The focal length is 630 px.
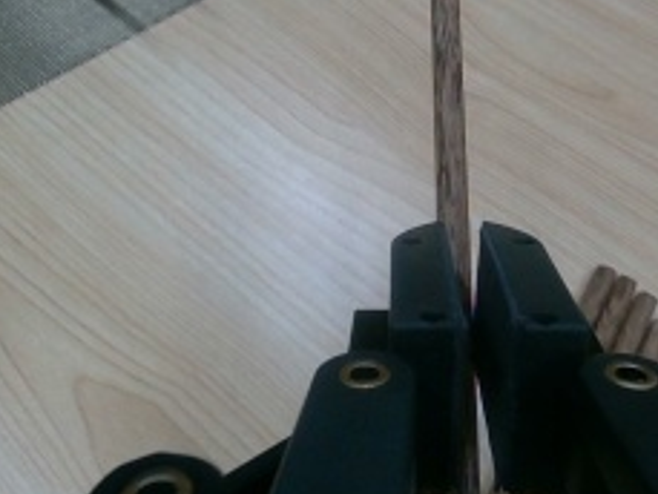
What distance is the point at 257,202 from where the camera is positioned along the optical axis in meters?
0.22

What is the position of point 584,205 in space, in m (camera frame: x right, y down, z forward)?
(0.097, -0.016, 0.227)

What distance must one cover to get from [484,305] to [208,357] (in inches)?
4.63

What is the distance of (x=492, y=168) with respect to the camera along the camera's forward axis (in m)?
0.23

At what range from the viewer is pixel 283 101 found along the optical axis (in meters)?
0.25

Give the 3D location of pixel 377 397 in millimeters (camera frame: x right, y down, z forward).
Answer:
(6, 17, 69)

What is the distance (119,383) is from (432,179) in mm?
126

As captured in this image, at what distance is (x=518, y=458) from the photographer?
0.08 meters

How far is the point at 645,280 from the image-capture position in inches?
8.27

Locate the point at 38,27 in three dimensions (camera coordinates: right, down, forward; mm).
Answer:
(-116, -89, 266)

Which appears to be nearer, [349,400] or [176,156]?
[349,400]

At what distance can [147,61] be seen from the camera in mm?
258

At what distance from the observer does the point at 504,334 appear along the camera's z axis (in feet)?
0.27

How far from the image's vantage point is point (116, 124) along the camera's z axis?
240 millimetres

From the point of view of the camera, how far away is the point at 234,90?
25.1 centimetres

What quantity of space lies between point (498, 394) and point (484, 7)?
0.25 meters

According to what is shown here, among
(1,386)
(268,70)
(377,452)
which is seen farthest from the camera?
(268,70)

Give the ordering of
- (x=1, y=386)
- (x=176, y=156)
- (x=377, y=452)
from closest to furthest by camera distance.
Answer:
1. (x=377, y=452)
2. (x=1, y=386)
3. (x=176, y=156)

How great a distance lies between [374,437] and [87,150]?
0.657 ft

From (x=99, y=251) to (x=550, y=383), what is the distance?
17.1cm

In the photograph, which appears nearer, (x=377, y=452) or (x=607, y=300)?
(x=377, y=452)

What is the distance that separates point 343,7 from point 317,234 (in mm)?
122

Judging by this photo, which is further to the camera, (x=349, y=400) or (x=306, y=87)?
(x=306, y=87)
